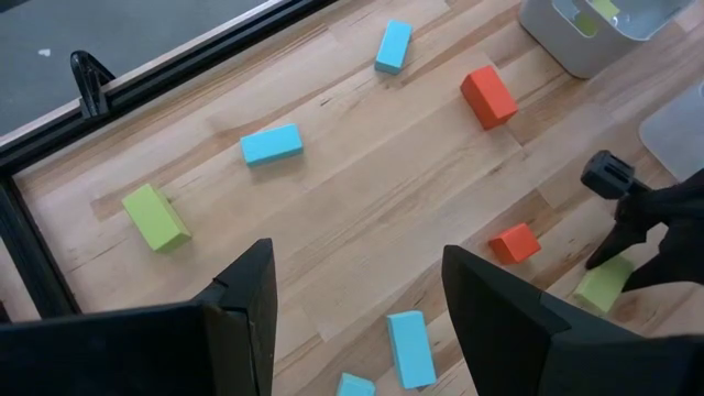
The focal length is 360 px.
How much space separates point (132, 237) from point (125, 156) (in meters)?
0.087

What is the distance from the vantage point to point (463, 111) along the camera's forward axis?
40.8 centimetres

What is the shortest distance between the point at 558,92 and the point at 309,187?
0.316 m

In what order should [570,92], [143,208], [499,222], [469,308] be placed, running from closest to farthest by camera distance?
1. [469,308]
2. [143,208]
3. [499,222]
4. [570,92]

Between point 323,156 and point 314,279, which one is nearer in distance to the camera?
point 314,279

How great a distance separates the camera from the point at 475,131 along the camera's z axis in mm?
403

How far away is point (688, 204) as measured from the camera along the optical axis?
0.273m

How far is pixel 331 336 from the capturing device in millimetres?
340

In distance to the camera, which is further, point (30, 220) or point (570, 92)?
point (570, 92)

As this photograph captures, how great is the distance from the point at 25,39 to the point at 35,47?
0.055 m

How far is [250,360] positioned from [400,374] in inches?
11.36

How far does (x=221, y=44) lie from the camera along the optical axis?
39.1 cm

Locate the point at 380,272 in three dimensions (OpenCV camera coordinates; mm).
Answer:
(26, 71, 358)

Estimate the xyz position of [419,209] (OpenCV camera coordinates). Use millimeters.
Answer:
(69, 9, 376)

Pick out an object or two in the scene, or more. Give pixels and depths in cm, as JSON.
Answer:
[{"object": "green block", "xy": [154, 216], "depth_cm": 32.9}]

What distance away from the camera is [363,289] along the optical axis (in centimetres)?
35.2

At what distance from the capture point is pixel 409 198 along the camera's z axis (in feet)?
1.243

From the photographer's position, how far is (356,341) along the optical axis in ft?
1.115
